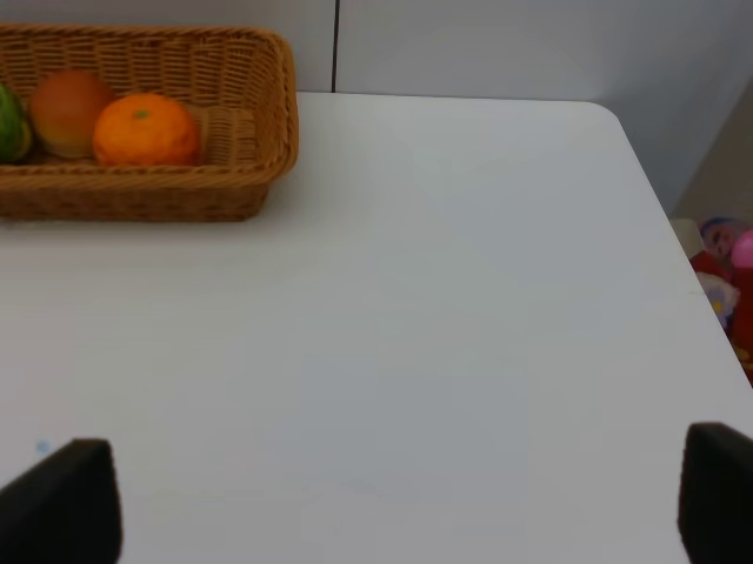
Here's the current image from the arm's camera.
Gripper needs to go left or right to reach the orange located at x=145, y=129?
left
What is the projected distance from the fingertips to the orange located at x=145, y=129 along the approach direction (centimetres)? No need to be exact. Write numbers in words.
forty-one centimetres
